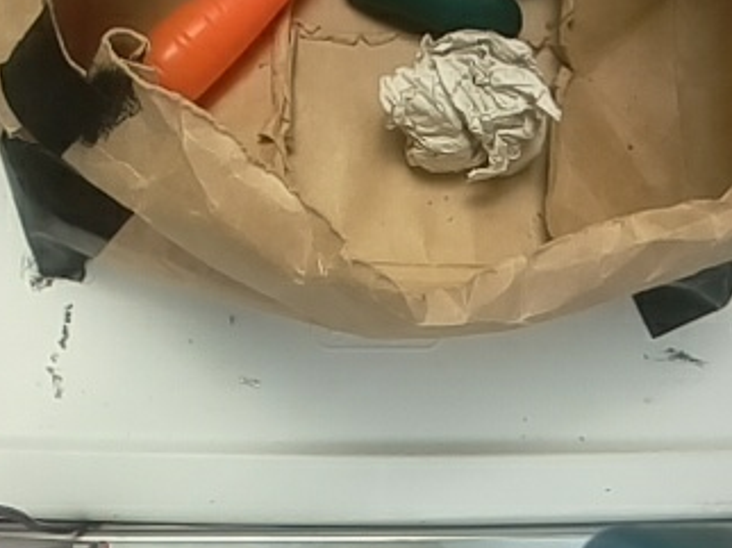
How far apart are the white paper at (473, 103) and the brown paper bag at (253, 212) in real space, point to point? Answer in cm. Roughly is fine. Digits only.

13

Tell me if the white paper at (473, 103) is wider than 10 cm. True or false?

False

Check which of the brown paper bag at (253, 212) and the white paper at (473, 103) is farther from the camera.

white paper

